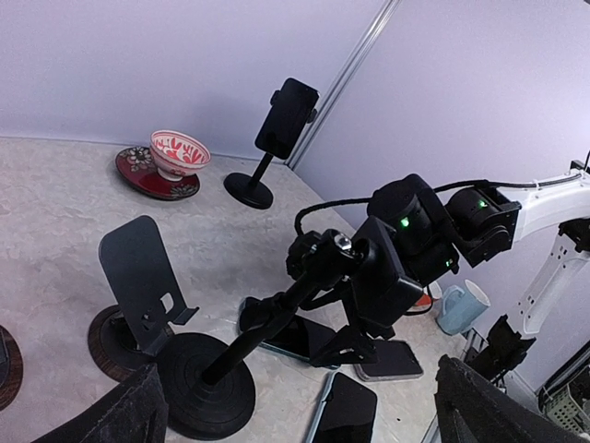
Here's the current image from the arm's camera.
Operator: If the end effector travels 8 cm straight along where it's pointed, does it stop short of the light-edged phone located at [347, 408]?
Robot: Yes
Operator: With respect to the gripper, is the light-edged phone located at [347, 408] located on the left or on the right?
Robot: Right
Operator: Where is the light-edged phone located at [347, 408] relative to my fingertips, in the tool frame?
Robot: Right by 6.0 cm / down by 25.8 cm / forward by 14.4 cm
